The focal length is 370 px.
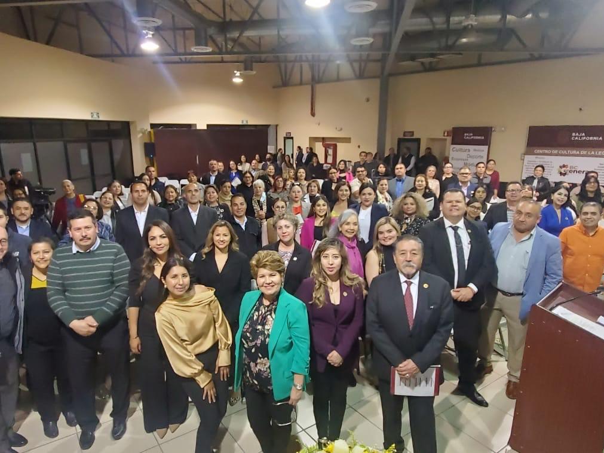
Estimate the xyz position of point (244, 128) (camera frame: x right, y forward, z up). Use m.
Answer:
(-2.32, 14.40, 3.86)

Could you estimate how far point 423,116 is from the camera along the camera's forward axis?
12.1m

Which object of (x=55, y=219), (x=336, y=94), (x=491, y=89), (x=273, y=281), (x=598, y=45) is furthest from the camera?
(x=336, y=94)

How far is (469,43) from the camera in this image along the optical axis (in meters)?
8.71

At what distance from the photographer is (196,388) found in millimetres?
2389

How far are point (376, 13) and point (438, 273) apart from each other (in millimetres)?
6779

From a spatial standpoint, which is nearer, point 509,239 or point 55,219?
point 509,239

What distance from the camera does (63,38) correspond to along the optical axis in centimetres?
867

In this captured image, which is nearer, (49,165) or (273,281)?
(273,281)

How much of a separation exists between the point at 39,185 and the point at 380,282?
8220mm

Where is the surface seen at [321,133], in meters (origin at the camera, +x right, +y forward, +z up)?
(0.67, 14.70, 3.65)

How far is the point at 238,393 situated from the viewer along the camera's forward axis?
11.0 ft

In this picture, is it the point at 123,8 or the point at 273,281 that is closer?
the point at 273,281

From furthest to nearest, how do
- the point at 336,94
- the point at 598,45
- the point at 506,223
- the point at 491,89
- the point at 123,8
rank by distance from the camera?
the point at 336,94
the point at 491,89
the point at 598,45
the point at 123,8
the point at 506,223

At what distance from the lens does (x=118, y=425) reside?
2.84 metres

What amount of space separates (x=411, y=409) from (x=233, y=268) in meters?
1.55

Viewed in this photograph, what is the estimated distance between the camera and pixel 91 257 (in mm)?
2482

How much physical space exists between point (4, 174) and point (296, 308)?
8.09 meters

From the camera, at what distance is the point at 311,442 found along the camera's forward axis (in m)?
2.83

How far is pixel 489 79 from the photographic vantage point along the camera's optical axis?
1054cm

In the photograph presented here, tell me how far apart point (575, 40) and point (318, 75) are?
7829 millimetres

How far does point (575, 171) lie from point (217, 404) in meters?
10.4

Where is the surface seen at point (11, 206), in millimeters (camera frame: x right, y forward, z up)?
(-3074, 3625, 211)
